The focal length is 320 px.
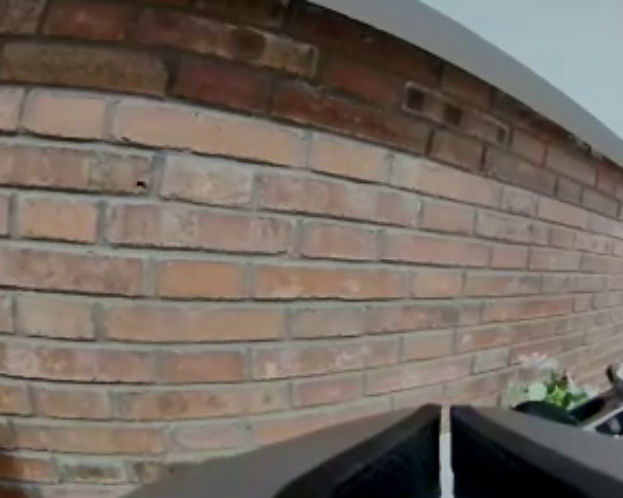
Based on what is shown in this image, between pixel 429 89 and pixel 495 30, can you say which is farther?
pixel 429 89

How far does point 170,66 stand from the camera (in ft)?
1.212

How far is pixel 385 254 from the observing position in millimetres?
481

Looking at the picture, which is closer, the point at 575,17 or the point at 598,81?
the point at 575,17

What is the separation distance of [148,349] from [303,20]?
0.467 meters

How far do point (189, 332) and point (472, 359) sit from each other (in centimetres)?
51.2

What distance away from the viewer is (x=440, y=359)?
54.3cm

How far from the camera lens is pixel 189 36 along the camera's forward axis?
36.6 cm

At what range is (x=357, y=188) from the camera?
1.483ft

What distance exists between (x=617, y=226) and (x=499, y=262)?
0.557 metres

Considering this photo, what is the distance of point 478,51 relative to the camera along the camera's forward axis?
337 millimetres

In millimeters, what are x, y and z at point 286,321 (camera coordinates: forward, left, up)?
(459, 38, -101)

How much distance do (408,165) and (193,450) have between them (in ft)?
1.768

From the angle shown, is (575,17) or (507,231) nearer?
(575,17)

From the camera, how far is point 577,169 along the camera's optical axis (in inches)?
22.30

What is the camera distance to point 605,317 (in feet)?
2.370

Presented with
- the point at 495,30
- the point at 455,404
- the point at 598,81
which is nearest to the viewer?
the point at 495,30

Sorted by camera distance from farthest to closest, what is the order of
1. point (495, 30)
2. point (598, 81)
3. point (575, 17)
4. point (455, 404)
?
point (455, 404), point (598, 81), point (575, 17), point (495, 30)

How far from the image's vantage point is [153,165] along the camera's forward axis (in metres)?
0.388

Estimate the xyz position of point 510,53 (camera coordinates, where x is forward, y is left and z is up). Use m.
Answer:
(0.315, -0.232, 0.259)

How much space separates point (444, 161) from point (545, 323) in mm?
510

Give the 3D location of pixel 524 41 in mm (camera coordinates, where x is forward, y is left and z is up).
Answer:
(315, -259, 289)

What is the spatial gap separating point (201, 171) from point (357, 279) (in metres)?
0.256
